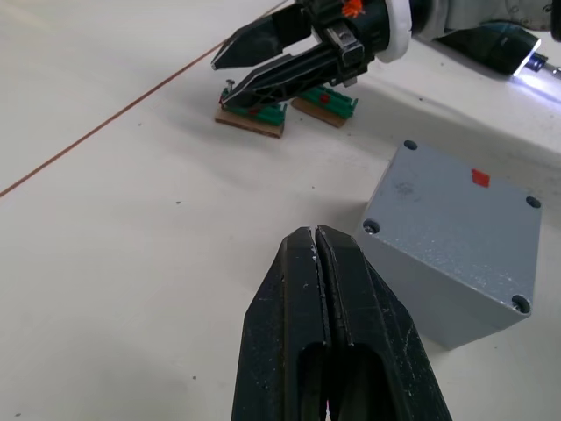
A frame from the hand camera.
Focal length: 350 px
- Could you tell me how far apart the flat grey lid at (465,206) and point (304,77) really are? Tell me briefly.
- 4.7 inches
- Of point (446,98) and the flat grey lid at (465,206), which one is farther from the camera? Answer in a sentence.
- I think point (446,98).
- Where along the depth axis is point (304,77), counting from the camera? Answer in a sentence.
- The depth is 8.3 inches.
